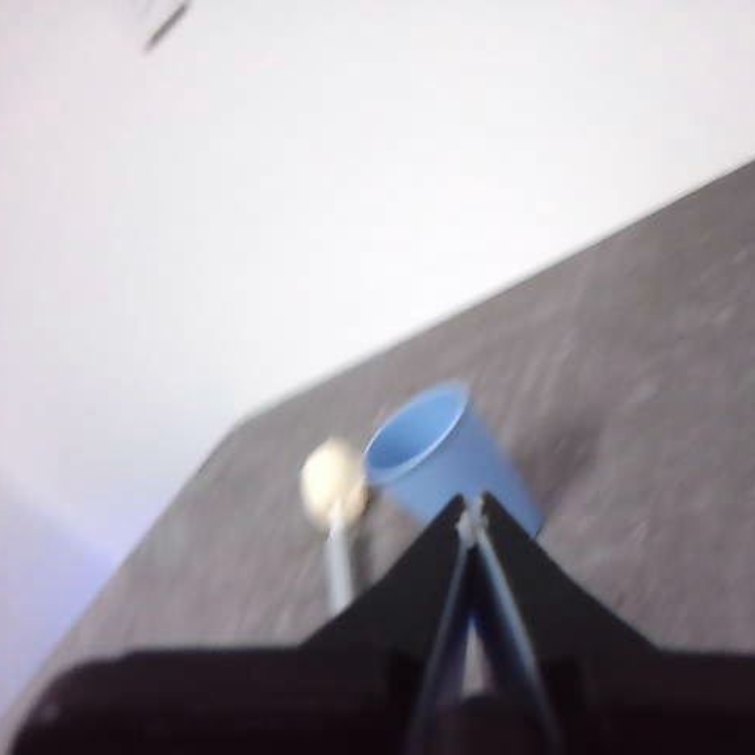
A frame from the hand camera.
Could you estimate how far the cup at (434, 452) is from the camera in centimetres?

41.5 centimeters

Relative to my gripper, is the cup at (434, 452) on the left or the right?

left

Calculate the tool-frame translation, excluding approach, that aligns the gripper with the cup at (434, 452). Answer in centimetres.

left: 2.2 centimeters, down: 12.0 centimeters

